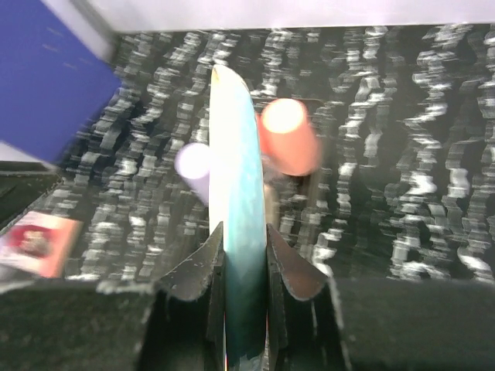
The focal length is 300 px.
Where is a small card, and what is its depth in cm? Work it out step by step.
Location: (36, 243)
Edges: (29, 271), (45, 214)
Span in pixels = √((45 - 29)² + (271 - 214)²) = 59 px
Real span ≈ 12.9 cm
Depth = focal length · real span / span in pixels = 300 · 12.9 / 59 = 65.6 cm
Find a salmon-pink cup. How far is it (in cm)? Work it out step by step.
Location: (292, 142)
Edges: (268, 144), (313, 129)
Span in pixels = √((313 - 268)² + (144 - 129)²) = 47 px
Real span ≈ 7.5 cm
Depth = focal length · real span / span in pixels = 300 · 7.5 / 47 = 47.9 cm
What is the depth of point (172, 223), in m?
0.611
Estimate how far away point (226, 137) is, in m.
0.119
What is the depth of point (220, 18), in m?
0.746
